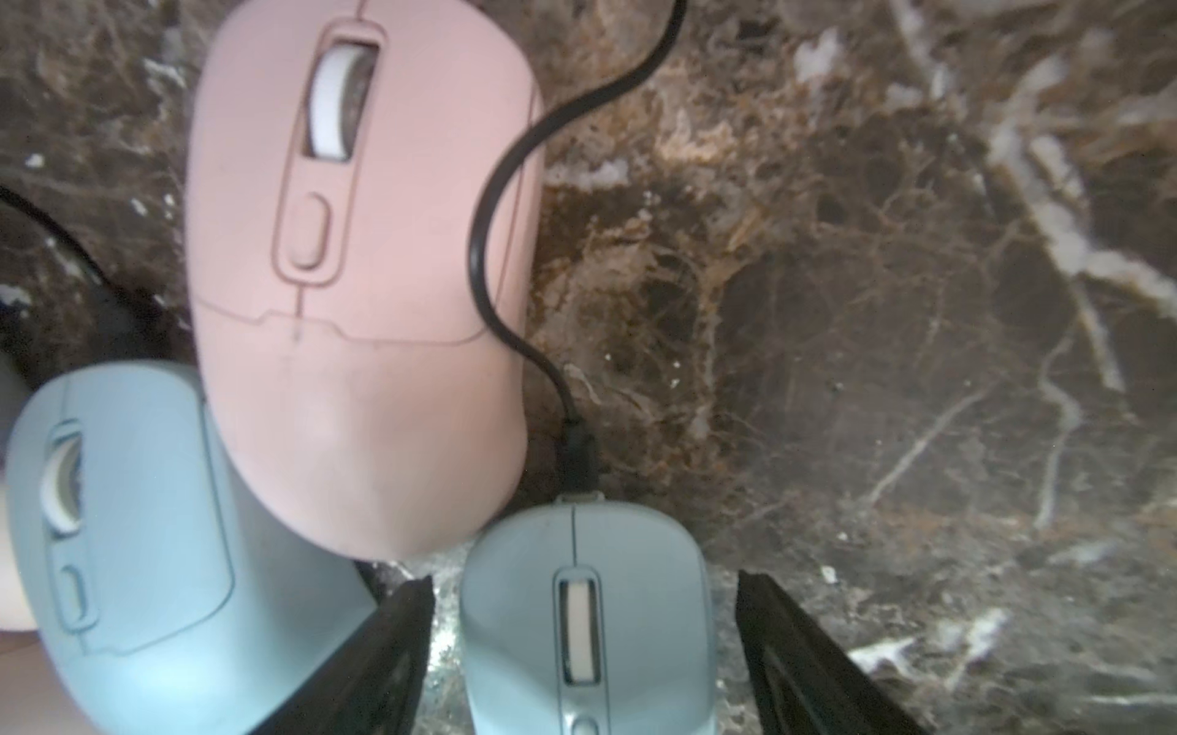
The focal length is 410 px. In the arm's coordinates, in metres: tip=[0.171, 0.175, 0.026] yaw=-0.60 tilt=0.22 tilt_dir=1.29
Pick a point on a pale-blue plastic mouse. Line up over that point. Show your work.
Pale-blue plastic mouse: at (583, 637)
Where the gripper would land: (588, 599)
Error right in the picture ≈ -0.001 m
Error up in the picture ≈ 0.001 m
Picture right, in the arm's axes = (cos(yaw), sin(yaw)) = (cos(-0.60), sin(-0.60)) = (0.825, -0.565)
Picture up, in the arm's axes = (-sin(yaw), cos(yaw)) = (0.565, 0.825)
Move = error right × picture right + error up × picture up = -0.001 × (0.825, -0.565) + 0.001 × (0.565, 0.825) = (0.000, 0.001) m
Goal = tip + move = (0.171, 0.175) + (0.000, 0.001) = (0.171, 0.176) m
Distance to move = √(0.000² + 0.001²) = 0.001 m
Lined up to begin with (within 0.02 m)? 0.001 < 0.02, so yes
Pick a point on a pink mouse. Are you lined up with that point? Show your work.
Pink mouse: at (363, 286)
Where the gripper would land: (588, 599)
Error right in the picture ≈ -0.033 m
Error up in the picture ≈ 0.067 m
Picture right, in the arm's axes = (cos(yaw), sin(yaw)) = (cos(-0.60), sin(-0.60)) = (0.825, -0.565)
Picture up, in the arm's axes = (-sin(yaw), cos(yaw)) = (0.565, 0.825)
Move = error right × picture right + error up × picture up = -0.033 × (0.825, -0.565) + 0.067 × (0.565, 0.825) = (0.011, 0.074) m
Goal = tip + move = (0.171, 0.175) + (0.011, 0.074) = (0.182, 0.249) m
Distance to move = √(0.011² + 0.074²) = 0.075 m
Lined up (within 0.02 m)? 0.075 ≥ 0.02, so no
